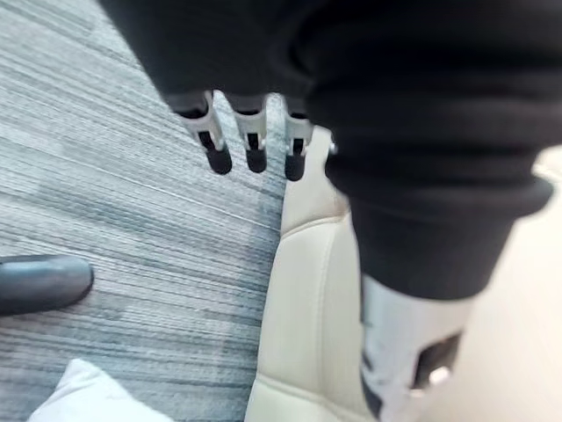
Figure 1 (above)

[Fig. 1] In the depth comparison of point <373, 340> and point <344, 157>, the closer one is point <344, 157>.
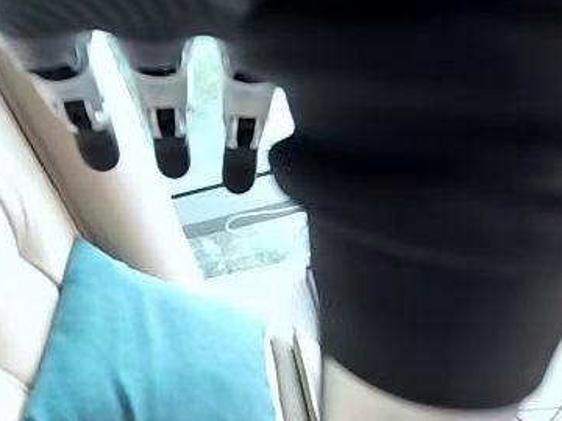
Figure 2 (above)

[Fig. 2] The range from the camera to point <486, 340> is 0.07 m.
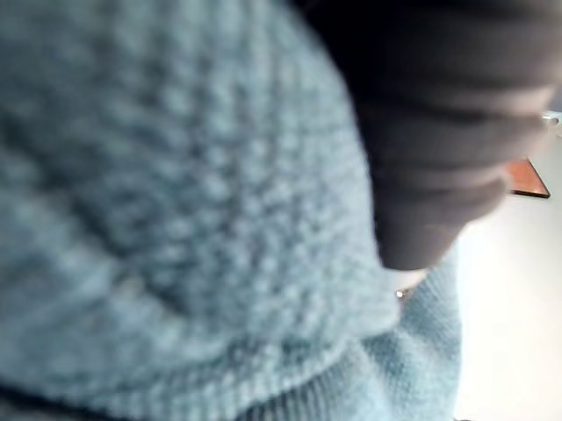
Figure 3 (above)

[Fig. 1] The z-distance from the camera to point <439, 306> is 0.06 m.
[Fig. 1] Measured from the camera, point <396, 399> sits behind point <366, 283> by 0.02 m.
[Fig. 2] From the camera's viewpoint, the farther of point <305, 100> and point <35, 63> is point <35, 63>.
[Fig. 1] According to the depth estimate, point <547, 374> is 0.12 m from the camera.
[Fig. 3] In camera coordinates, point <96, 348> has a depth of 0.06 m.
